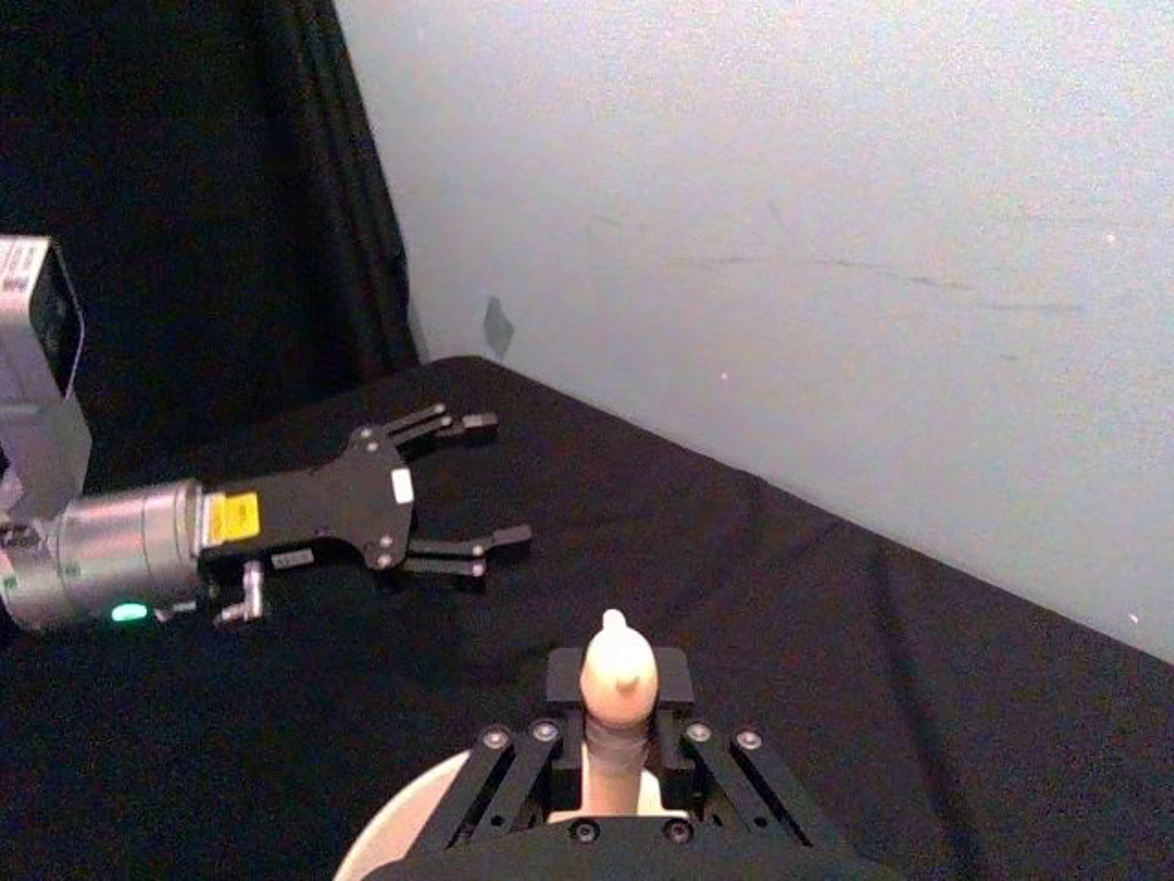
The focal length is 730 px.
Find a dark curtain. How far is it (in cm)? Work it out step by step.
Pixel: (167, 204)
Opposite edges: (55, 234), (370, 141)
Apparent size = sqrt((370 - 55)^2 + (234 - 141)^2) = 328 px
Real size ≈ 34.7 cm
Depth = focal length * real size / apparent size = 730 * 34.7 / 328 = 77.2 cm
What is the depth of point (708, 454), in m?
0.598
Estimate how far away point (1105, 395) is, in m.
0.348
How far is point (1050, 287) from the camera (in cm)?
34.9
